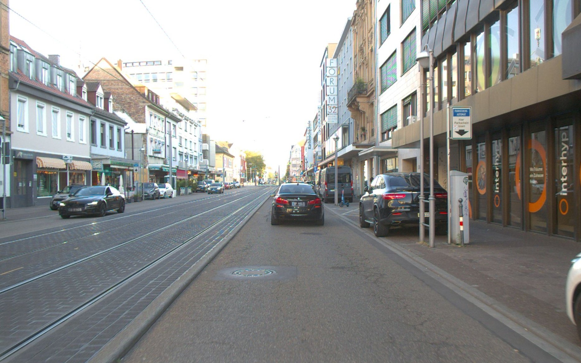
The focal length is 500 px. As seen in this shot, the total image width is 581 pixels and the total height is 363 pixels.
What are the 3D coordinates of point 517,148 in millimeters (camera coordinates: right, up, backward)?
(7130, 972, -15677)

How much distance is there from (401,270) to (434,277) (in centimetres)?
80

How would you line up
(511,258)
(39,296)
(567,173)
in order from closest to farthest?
(39,296)
(511,258)
(567,173)

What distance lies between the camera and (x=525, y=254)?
10309 mm

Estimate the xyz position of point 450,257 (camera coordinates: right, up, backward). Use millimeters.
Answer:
(3225, -1454, -10098)

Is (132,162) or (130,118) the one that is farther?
(130,118)

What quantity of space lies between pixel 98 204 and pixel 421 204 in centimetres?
1684

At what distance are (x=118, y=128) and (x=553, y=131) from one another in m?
44.3

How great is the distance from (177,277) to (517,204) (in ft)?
38.9

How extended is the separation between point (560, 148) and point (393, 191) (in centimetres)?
443

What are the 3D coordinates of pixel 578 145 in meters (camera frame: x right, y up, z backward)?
(6.73, 0.81, -11.66)

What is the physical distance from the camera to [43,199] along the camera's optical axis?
34338 millimetres

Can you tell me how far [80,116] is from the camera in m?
40.7

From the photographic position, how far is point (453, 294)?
277 inches

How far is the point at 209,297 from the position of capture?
6.82 metres

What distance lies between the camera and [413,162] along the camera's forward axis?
29332 mm

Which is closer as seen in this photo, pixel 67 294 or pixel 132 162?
pixel 67 294

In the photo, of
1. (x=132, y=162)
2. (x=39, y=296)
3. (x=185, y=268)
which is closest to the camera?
(x=39, y=296)

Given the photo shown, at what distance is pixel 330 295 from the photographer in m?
6.97

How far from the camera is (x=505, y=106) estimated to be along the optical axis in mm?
12112

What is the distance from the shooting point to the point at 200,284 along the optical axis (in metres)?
7.60

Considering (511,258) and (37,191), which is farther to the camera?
(37,191)

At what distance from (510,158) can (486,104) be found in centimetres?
324
